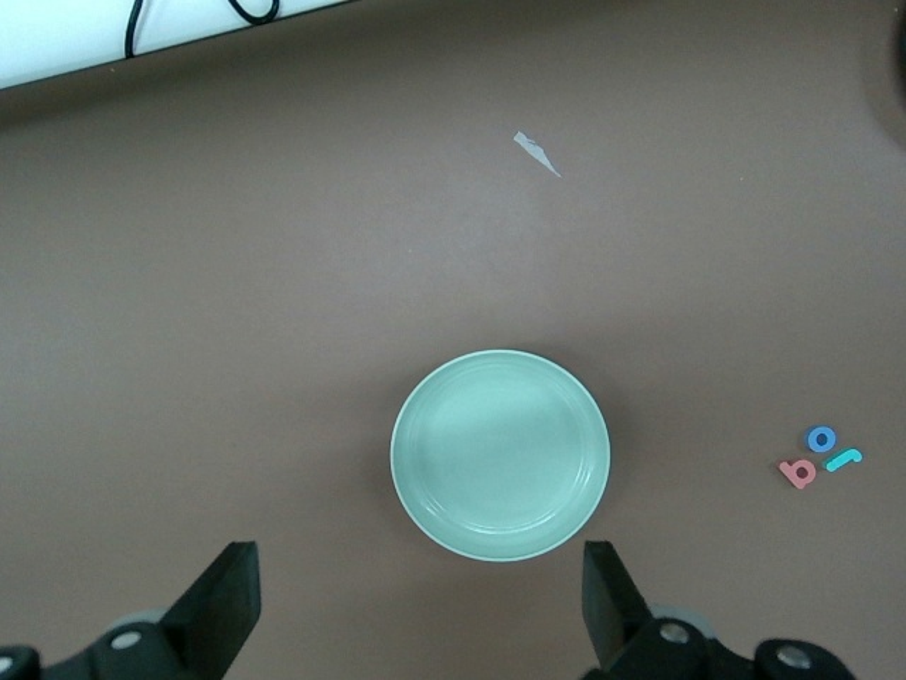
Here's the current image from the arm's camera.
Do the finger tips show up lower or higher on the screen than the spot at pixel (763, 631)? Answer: Higher
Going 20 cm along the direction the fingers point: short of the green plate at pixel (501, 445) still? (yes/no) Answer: Yes
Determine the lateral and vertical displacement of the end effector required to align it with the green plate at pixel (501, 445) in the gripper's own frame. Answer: Right by 5.1 cm / down by 6.2 cm
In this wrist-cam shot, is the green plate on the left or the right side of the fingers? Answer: Right
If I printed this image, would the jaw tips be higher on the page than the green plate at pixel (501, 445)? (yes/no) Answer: No
